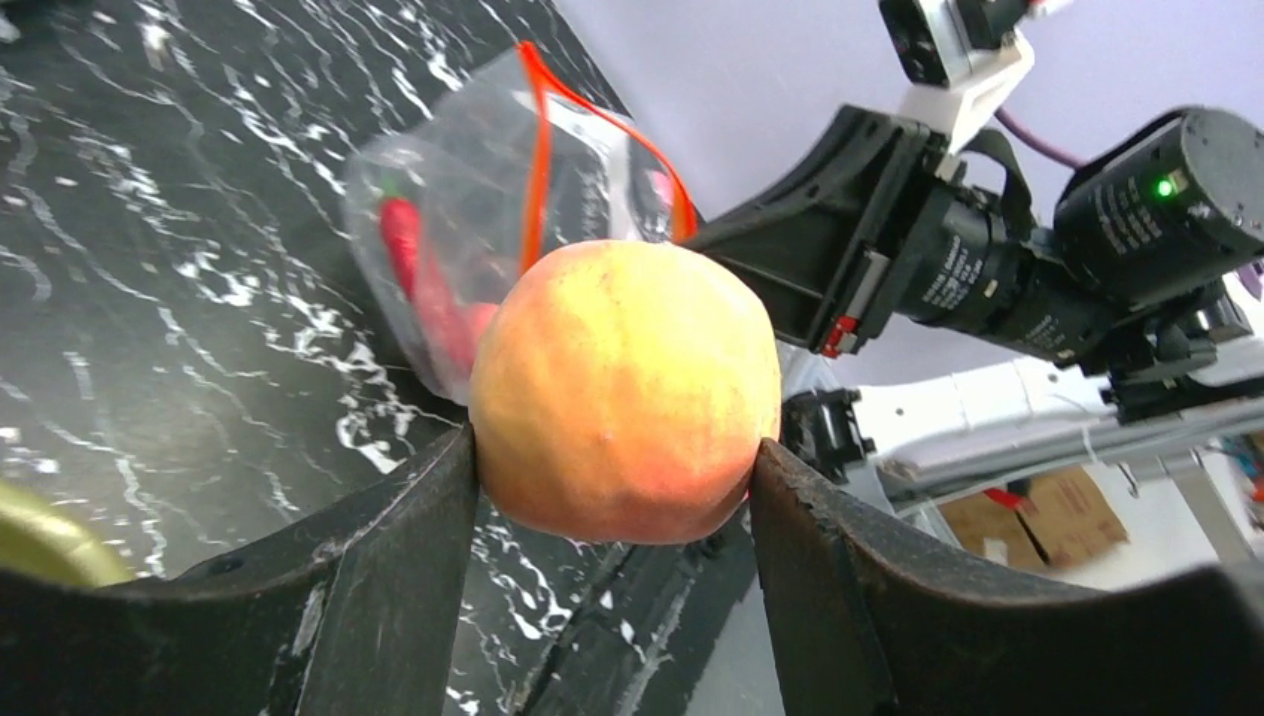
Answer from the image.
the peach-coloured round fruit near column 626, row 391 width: 0.06m
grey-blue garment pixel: not in frame
